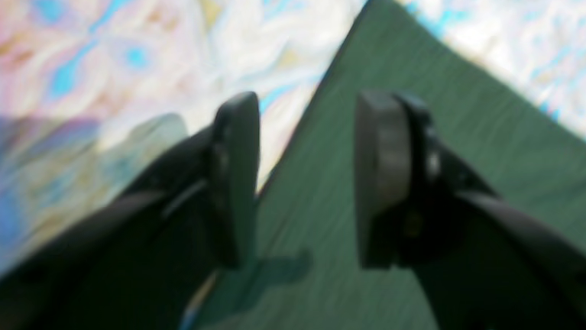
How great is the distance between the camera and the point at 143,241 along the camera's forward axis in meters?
0.07

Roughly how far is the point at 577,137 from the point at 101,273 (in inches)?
11.27

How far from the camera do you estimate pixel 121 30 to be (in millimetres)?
196

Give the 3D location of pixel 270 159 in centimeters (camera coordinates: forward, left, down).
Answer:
(21.0, 1.1, -0.3)

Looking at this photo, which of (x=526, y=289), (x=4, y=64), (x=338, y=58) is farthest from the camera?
(x=338, y=58)

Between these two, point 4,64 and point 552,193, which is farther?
point 552,193

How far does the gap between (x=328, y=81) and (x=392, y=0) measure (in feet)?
0.20

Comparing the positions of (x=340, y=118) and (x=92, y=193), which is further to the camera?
(x=340, y=118)

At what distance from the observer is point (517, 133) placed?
244 mm

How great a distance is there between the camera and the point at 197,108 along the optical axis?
0.665 ft

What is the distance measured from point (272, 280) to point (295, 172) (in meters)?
0.06

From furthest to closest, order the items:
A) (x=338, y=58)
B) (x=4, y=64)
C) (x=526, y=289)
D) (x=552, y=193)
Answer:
1. (x=552, y=193)
2. (x=338, y=58)
3. (x=4, y=64)
4. (x=526, y=289)

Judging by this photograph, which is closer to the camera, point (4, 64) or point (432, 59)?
point (4, 64)

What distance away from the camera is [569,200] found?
25.1 centimetres

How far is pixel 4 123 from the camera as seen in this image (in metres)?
0.18

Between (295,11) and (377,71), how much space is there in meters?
0.06

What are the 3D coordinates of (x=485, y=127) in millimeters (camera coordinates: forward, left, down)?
(239, -115, -23)

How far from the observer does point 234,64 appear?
0.678 feet

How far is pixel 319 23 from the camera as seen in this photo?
21.7cm

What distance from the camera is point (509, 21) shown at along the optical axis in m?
0.24

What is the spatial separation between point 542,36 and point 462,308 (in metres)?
0.24

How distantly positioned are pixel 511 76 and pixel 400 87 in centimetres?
7.7

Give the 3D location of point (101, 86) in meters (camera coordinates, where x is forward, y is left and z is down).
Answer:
(0.193, 0.086, -0.036)
